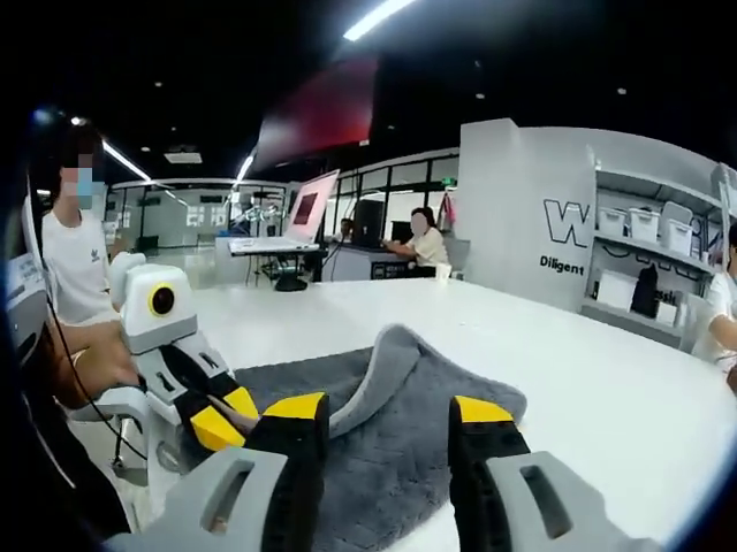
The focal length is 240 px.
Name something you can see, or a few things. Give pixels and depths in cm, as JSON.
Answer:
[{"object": "towel", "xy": [403, 449], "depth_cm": 17.0}, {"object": "white wall panel", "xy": [576, 231], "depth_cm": 189.1}]

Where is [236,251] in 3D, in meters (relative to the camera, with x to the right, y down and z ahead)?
(-0.376, -0.096, 0.547)

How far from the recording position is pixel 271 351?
1.099ft

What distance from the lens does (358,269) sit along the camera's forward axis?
254.6 cm

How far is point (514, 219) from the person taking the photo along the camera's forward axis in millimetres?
2356

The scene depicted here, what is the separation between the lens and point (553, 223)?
2082mm

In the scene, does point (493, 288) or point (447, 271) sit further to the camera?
point (493, 288)

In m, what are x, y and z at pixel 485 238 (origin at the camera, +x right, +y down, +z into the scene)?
(1.210, -0.580, 2.621)

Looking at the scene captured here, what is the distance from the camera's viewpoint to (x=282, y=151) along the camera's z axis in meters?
0.735

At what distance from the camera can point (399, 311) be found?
0.603 meters

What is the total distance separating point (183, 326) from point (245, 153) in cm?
534.3

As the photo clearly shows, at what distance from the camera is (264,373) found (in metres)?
0.263

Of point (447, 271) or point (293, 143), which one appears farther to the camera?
point (447, 271)

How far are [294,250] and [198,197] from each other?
18.707ft

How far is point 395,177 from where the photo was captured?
440.9 cm

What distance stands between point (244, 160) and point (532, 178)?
17.526 ft

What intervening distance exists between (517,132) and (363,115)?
2723mm

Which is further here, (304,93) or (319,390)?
(304,93)
